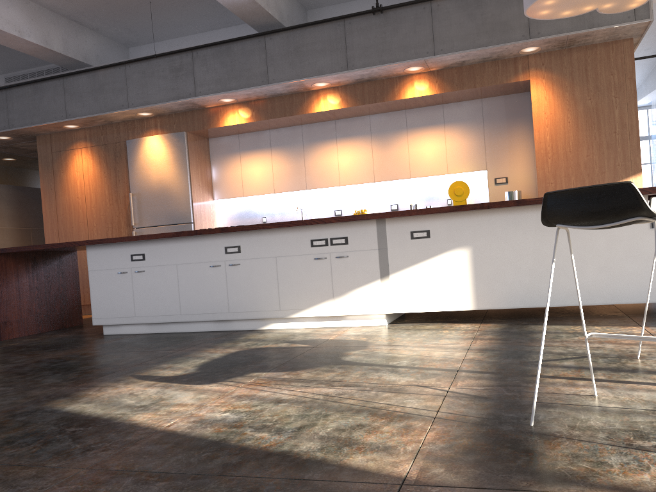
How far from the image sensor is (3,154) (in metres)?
9.41

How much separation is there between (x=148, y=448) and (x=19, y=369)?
2.51m

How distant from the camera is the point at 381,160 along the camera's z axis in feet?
24.6

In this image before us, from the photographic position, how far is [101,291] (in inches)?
223

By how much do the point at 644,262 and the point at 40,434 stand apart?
4022 mm

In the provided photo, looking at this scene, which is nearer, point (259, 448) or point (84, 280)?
point (259, 448)

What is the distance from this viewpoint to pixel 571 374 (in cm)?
272

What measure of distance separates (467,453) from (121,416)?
1.61 meters

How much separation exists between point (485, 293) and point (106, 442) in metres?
3.16

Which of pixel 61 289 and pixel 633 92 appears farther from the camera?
pixel 61 289

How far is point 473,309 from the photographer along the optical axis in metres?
4.62

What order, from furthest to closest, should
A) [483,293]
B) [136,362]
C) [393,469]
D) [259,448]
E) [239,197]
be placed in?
[239,197]
[483,293]
[136,362]
[259,448]
[393,469]

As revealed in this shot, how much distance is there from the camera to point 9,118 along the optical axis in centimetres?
797

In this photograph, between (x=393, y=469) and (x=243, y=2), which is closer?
(x=393, y=469)

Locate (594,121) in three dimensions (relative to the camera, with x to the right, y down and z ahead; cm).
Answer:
(266, -150, 623)

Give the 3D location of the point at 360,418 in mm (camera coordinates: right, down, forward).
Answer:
(33, 640, 2274)

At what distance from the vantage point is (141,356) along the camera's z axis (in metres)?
4.22

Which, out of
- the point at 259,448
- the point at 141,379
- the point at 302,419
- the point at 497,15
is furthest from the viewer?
the point at 497,15

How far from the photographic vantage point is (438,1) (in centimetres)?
620

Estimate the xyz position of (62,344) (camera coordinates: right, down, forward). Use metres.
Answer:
(-2.66, 0.80, 5.22)

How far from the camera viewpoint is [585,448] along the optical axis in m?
1.77

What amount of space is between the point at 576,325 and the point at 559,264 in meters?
0.54

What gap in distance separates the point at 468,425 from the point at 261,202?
6622mm
